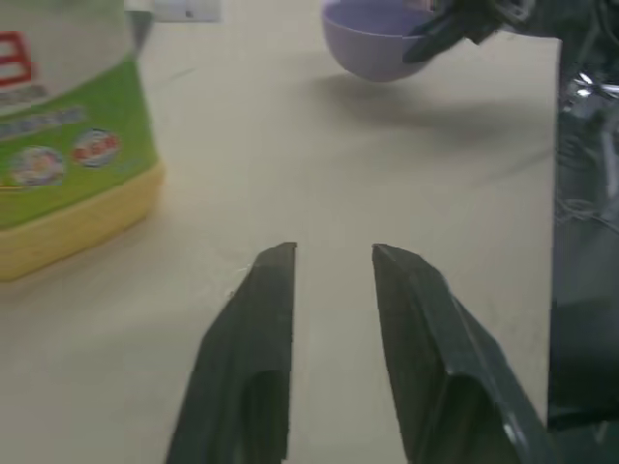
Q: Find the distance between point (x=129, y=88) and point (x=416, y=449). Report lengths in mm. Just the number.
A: 190
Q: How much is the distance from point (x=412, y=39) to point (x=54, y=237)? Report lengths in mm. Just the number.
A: 305
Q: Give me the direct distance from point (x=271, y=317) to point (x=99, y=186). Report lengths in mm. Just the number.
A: 167
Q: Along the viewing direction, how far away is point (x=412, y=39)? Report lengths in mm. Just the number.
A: 323
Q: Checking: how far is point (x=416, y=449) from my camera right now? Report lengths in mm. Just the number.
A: 67
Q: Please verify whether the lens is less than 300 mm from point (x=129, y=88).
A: yes
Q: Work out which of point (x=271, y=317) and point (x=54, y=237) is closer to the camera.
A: point (x=271, y=317)
